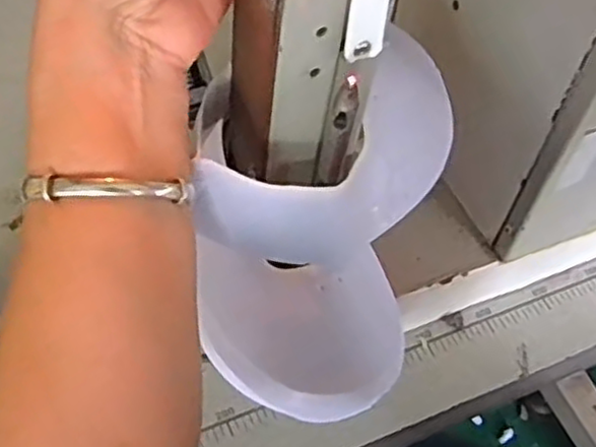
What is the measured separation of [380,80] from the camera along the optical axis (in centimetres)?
37.5

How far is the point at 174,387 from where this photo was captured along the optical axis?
10.07 inches

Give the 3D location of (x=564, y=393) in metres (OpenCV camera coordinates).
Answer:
(0.440, 0.282, 1.195)

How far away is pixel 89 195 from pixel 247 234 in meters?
0.095

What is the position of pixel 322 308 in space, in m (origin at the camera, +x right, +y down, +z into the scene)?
(0.013, 0.045, 0.382)

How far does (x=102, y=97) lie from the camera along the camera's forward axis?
25.0cm

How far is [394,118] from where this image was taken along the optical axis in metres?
0.377

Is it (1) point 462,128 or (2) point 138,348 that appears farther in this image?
(1) point 462,128

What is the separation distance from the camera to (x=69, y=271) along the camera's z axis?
24.4 cm

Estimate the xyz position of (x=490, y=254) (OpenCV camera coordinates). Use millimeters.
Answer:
(131, 21, 489)

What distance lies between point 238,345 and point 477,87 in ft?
0.712

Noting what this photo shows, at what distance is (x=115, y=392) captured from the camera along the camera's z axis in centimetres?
24.2

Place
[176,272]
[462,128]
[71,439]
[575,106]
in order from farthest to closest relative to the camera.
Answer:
[462,128], [575,106], [176,272], [71,439]

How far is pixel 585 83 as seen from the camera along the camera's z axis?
367mm

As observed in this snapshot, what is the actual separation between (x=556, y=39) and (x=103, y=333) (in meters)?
0.274

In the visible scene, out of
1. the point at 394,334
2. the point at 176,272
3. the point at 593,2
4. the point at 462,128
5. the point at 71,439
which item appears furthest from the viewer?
the point at 462,128

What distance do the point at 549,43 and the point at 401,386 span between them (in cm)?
24.1

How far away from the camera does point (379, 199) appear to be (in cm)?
36.5

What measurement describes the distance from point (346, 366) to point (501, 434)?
39.83 inches

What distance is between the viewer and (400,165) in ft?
1.241

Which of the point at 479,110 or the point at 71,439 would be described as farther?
the point at 479,110

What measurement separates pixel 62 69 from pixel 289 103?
9.3 centimetres

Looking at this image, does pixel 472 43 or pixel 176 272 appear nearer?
pixel 176 272
